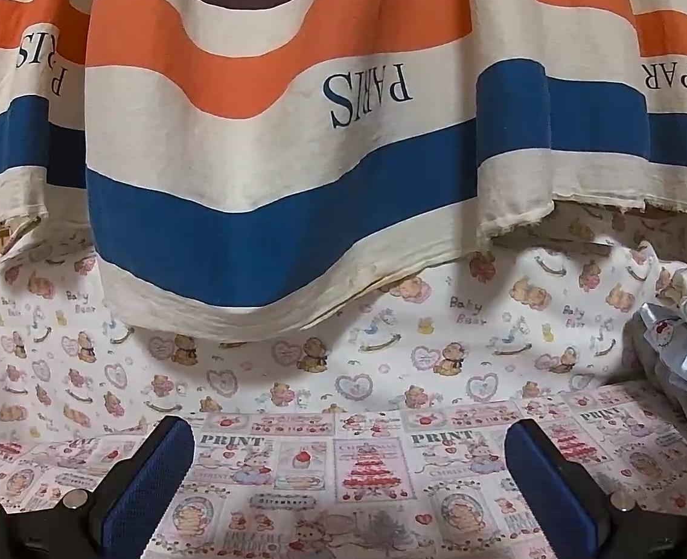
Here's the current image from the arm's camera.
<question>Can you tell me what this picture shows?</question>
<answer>A striped cloth hangs above a surface covered in pink and white cartoon prints, with two dark gripper fingers reaching in from the bottom.</answer>
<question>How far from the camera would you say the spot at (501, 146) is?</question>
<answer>It's about 210 mm away.</answer>
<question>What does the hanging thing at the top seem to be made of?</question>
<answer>It seems to be made of woven fabric with a slightly frayed edge.</answer>
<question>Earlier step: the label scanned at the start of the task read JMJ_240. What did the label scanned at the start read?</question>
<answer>JMJ_240</answer>
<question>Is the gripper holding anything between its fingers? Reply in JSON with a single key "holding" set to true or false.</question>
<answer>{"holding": false}</answer>
